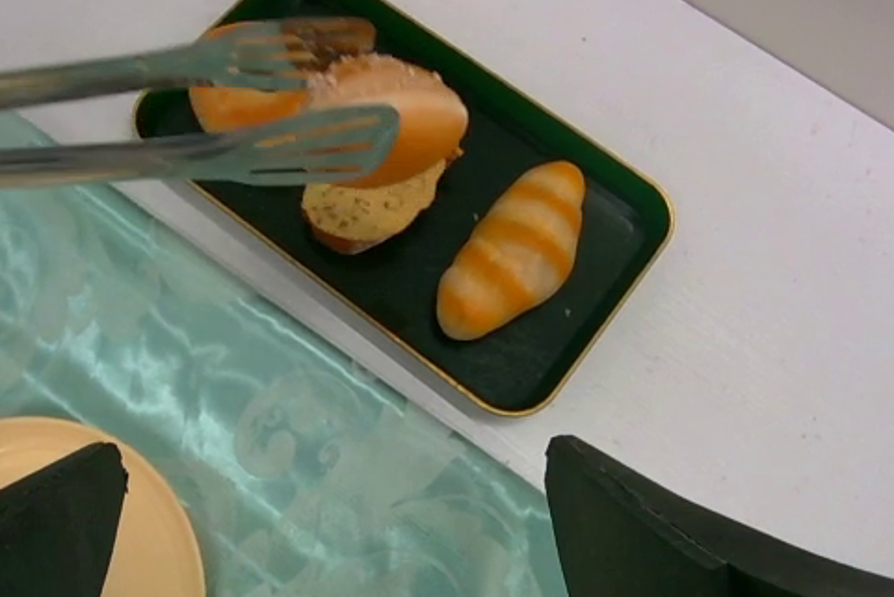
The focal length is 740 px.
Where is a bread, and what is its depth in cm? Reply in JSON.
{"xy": [513, 263], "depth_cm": 41.7}
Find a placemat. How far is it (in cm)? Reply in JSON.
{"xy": [352, 523], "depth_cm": 41.0}
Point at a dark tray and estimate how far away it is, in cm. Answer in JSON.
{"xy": [513, 369], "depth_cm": 43.7}
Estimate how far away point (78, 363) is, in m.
0.43
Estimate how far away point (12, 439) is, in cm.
40.2
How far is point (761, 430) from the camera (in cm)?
43.4
